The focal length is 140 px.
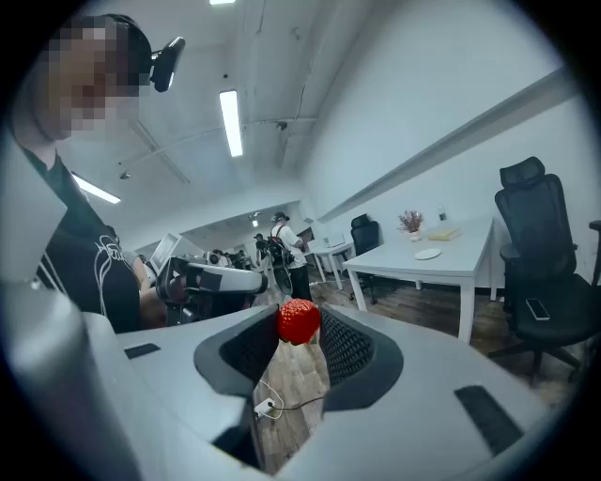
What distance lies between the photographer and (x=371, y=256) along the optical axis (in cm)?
112.8

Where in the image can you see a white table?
(470, 261)

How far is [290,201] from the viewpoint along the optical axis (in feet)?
11.40

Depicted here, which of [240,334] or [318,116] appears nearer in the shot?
[240,334]

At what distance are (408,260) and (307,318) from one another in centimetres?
87.4

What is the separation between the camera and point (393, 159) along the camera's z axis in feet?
4.02

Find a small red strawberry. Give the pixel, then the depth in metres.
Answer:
(299, 321), 0.093 metres

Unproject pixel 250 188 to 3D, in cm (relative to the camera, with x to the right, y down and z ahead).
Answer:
(-123.2, -120.7, 325.2)

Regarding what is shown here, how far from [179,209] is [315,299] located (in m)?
3.64

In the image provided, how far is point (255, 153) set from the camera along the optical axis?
277.3 cm

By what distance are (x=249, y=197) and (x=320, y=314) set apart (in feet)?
11.58

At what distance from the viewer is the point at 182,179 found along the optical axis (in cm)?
261.0

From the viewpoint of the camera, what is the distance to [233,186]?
124.16 inches

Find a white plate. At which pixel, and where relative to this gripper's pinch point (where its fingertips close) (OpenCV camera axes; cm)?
(427, 253), offset (73.6, 3.6, 54.6)

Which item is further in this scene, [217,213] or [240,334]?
[217,213]

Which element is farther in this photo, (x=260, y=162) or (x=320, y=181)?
(x=260, y=162)

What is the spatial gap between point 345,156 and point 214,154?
2.50m

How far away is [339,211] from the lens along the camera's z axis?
9.112 feet

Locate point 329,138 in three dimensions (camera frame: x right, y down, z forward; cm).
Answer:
(46.9, -164.0, 204.2)

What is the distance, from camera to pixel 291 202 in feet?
11.68
